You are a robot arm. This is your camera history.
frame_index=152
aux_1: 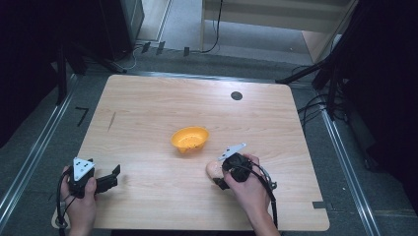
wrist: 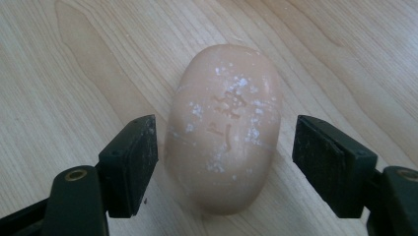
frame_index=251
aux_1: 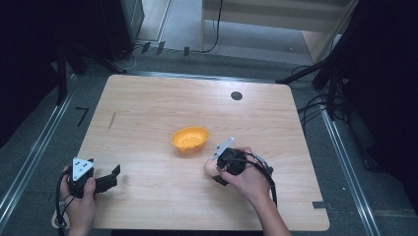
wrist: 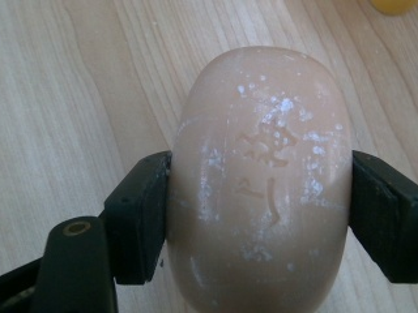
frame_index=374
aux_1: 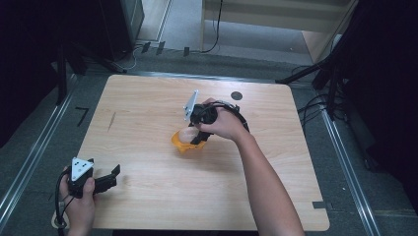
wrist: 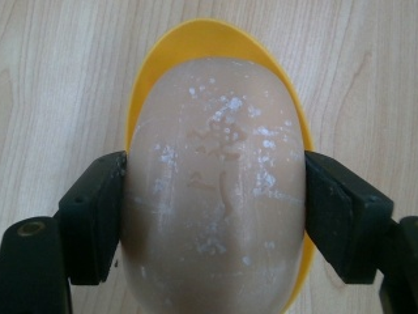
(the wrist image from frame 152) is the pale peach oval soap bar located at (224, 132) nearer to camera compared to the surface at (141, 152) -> no
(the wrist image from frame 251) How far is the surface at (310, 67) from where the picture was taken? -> 8.1cm
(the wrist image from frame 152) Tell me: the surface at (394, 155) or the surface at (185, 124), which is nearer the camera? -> the surface at (185, 124)
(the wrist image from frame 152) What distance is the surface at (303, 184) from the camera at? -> 12.2cm
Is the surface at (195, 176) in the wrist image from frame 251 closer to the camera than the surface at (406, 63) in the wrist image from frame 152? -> yes
